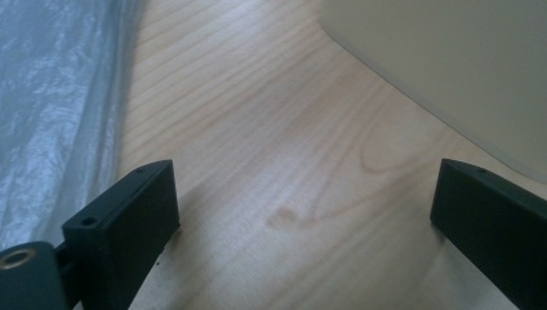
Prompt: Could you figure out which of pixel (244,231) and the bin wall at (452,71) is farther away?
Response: I think the bin wall at (452,71).

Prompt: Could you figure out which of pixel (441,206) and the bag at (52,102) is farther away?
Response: I think the bag at (52,102).

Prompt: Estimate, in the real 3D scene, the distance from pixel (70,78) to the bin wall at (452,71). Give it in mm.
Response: Approximately 168 mm.

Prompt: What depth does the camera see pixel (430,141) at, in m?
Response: The depth is 0.111 m.

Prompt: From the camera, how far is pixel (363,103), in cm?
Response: Around 12.0 cm.

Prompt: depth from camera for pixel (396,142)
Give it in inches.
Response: It's roughly 4.4 in from the lens.

